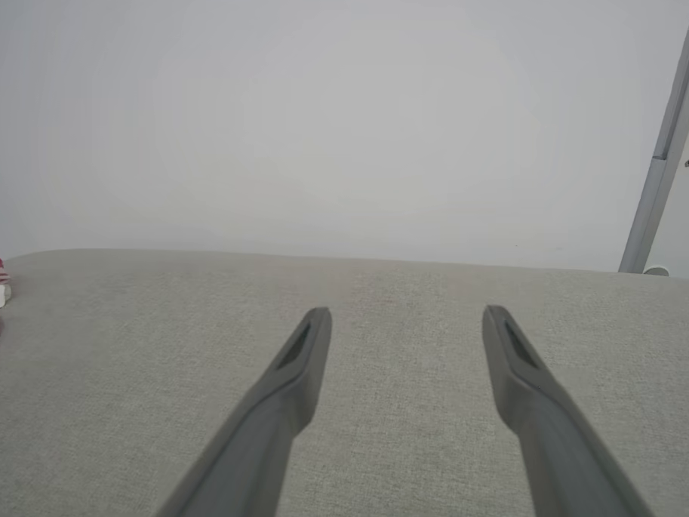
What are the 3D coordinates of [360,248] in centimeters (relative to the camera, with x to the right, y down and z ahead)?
(2.8, -1.6, 64.1)

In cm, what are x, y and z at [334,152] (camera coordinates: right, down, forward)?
(-1.4, -16.1, 57.6)

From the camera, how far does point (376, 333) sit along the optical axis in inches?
13.28

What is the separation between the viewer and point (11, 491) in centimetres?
26.4

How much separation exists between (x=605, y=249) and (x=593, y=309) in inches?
10.47

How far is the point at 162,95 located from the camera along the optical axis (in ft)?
1.966

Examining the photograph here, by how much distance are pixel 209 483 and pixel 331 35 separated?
0.551 meters

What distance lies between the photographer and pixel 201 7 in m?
0.527

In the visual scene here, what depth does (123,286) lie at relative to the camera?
0.473 metres

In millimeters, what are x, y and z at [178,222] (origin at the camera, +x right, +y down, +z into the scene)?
(-286, -63, 702)

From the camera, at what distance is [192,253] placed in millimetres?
558

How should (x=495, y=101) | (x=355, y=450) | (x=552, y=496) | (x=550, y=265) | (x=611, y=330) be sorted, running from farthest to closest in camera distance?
(x=550, y=265)
(x=495, y=101)
(x=611, y=330)
(x=355, y=450)
(x=552, y=496)

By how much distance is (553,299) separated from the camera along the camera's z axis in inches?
14.24

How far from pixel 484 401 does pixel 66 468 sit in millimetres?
286

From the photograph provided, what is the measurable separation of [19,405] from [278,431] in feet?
1.157

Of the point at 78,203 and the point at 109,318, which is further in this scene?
the point at 78,203

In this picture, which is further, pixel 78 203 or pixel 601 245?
pixel 78 203

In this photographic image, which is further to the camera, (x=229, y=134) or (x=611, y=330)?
(x=229, y=134)

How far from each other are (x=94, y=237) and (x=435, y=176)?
0.637 metres

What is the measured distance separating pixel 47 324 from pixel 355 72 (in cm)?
46.1

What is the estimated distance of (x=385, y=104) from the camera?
1.726ft

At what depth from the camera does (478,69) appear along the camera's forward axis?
476mm

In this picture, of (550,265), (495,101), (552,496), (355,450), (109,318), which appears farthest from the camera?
(550,265)
